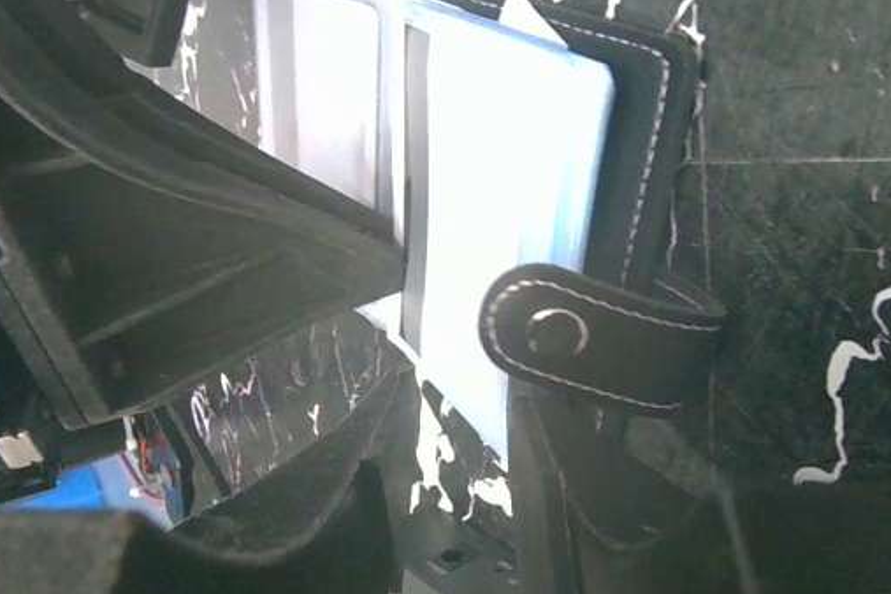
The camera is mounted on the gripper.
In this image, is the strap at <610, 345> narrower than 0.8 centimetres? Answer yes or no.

No

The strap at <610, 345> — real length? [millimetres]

It comes to about 37 millimetres.

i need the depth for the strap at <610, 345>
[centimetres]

I'd estimate 11.9 centimetres.

